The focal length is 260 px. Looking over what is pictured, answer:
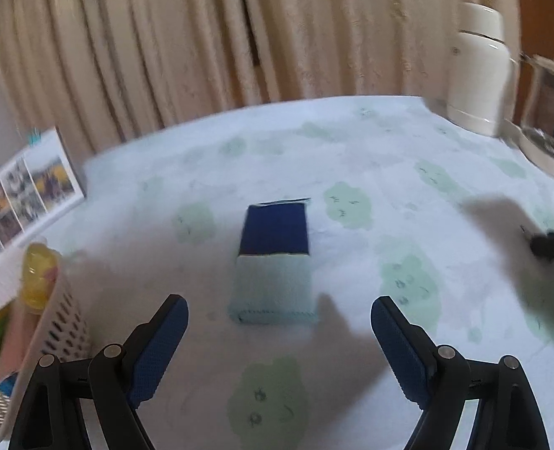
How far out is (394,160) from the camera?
285mm

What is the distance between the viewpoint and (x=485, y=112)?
0.302m

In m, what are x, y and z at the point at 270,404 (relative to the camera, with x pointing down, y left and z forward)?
(0.100, 0.003, 0.118)

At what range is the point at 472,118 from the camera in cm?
32.4

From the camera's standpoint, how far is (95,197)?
1.102 ft

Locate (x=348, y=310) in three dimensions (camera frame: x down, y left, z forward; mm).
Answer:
(56, -47, 157)

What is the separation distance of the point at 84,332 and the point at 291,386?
6.04 inches

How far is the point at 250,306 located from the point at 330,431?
90mm

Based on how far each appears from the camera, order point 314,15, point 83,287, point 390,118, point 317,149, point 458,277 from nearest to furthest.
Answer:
point 458,277
point 83,287
point 317,149
point 390,118
point 314,15

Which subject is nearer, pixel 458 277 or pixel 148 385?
pixel 148 385

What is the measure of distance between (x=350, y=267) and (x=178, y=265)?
0.466 feet

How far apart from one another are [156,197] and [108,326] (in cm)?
17.8

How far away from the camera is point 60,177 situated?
0.311 metres

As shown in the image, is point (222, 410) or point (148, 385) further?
point (222, 410)

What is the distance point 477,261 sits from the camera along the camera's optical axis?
0.162 meters

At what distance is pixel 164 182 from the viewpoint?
0.323 m

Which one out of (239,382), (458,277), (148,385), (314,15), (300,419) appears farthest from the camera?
(314,15)

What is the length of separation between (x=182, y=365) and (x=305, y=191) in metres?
0.196

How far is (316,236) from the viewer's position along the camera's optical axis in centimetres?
21.2

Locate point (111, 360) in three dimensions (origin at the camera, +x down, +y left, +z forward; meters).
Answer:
(0.042, 0.052, 0.060)

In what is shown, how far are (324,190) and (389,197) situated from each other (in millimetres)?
67

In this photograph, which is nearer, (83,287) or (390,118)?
(83,287)

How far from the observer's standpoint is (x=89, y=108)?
2.142ft
